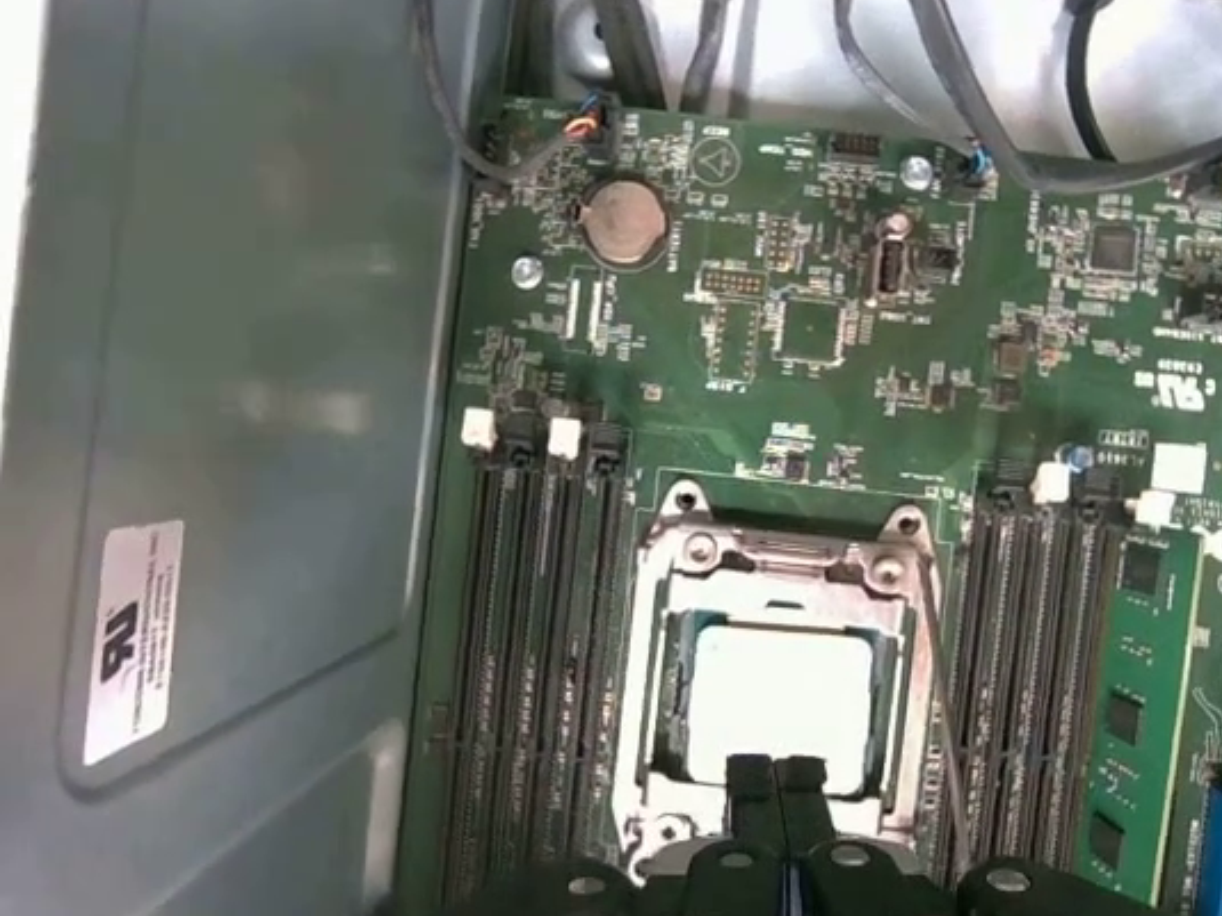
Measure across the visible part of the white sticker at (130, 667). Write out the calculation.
Real size ≈ 3.0 cm
Edges: (123, 747), (144, 526)
Size in pixels = sqrt((144 - 123)^2 + (747 - 526)^2) = 222 px
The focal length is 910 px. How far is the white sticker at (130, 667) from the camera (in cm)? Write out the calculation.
Depth = focal length * real size / size in pixels = 910 * 3.0 / 222 = 12.3 cm
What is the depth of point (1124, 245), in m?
0.227
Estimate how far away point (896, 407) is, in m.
0.228
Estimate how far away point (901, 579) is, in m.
0.220
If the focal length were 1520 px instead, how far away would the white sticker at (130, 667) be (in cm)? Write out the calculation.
Depth = focal length * real size / size in pixels = 1520 * 3.0 / 222 = 20.5 cm
